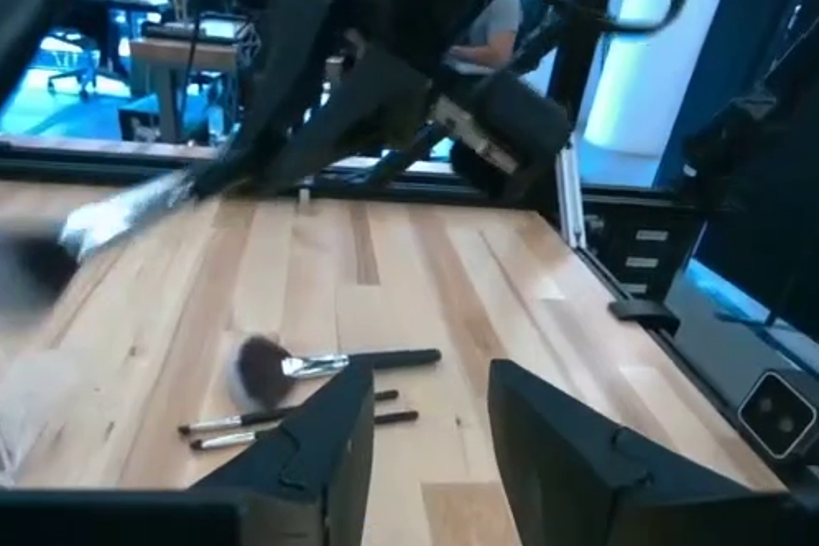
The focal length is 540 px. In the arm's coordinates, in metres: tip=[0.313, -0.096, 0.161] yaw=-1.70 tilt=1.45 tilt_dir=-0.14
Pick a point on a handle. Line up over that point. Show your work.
Handle: at (403, 359)
Going straight down, the gripper lands: below the picture
Offset right in the picture ≈ 0.012 m
Offset up in the picture ≈ 0.246 m
Picture right, in the arm's axes = (cos(yaw), sin(yaw)) = (cos(-1.70), sin(-1.70)) = (-0.129, -0.992)
Picture up, in the arm's axes = (-sin(yaw), cos(yaw)) = (0.992, -0.129)
Move = offset right * picture right + offset up * picture up = 0.012 * (-0.129, -0.992) + 0.246 * (0.992, -0.129) = (0.242, -0.044) m
New position = tip + move = (0.313, -0.096) + (0.242, -0.044) = (0.555, -0.140) m
Length of the move = sqrt(0.242^2 + (-0.044)^2) = 0.246 m
Already lined up (within 0.02 m)? 0.246 >= 0.02, so no
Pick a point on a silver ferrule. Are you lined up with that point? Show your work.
Silver ferrule: at (107, 221)
Going straight down, the gripper lands: below the picture
Offset right in the picture ≈ -0.107 m
Offset up in the picture ≈ 0.085 m
Picture right, in the arm's axes = (cos(yaw), sin(yaw)) = (cos(-1.70), sin(-1.70)) = (-0.129, -0.992)
Picture up, in the arm's axes = (-sin(yaw), cos(yaw)) = (0.992, -0.129)
Move = offset right * picture right + offset up * picture up = -0.107 * (-0.129, -0.992) + 0.085 * (0.992, -0.129) = (0.098, 0.095) m
New position = tip + move = (0.313, -0.096) + (0.098, 0.095) = (0.411, -0.001) m
Length of the move = sqrt(0.098^2 + 0.095^2) = 0.136 m
Lined up (within 0.02 m)? 0.136 >= 0.02, so no
